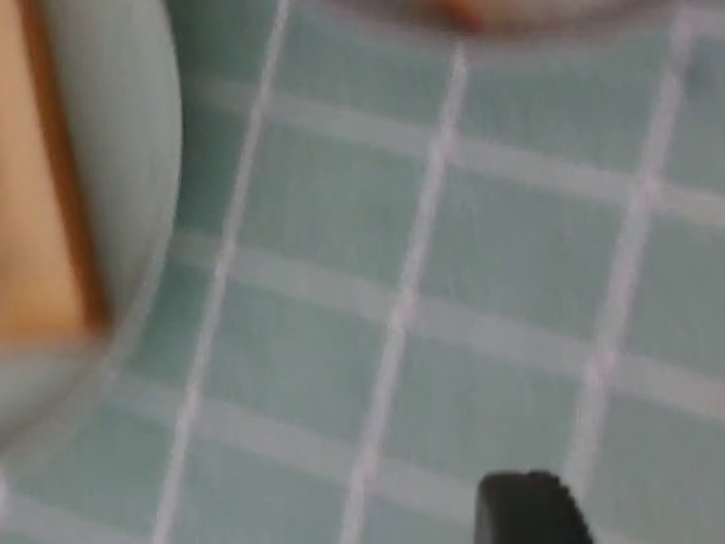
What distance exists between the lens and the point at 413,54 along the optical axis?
0.309 meters

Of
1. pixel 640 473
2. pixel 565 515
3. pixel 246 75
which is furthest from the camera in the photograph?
pixel 246 75

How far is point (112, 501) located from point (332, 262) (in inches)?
3.52

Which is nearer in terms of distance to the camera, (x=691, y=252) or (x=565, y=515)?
(x=565, y=515)

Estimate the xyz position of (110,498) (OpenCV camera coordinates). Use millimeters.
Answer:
(-68, 62, 320)

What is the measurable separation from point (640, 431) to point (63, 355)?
0.149m

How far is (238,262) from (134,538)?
0.080 metres

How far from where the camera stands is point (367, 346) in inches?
12.09

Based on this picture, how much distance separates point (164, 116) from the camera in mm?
310

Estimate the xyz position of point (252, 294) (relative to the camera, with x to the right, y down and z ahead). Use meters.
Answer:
(-0.029, 0.006, 0.314)

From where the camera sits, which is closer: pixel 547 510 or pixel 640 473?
pixel 547 510

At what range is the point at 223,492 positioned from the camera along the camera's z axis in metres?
0.313

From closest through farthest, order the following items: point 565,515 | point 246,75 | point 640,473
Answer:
1. point 565,515
2. point 640,473
3. point 246,75

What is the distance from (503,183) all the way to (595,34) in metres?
0.042

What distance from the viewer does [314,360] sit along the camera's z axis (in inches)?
12.19

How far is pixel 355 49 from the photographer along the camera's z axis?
1.023ft

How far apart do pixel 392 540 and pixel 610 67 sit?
0.424 feet

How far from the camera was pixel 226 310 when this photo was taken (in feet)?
1.033

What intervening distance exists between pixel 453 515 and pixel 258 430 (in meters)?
0.055

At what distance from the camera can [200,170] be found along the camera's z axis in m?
0.319

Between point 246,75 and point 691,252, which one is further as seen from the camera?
point 246,75

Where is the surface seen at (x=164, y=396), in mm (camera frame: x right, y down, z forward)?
(-53, 34, 318)

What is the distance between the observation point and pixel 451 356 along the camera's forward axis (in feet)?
0.993
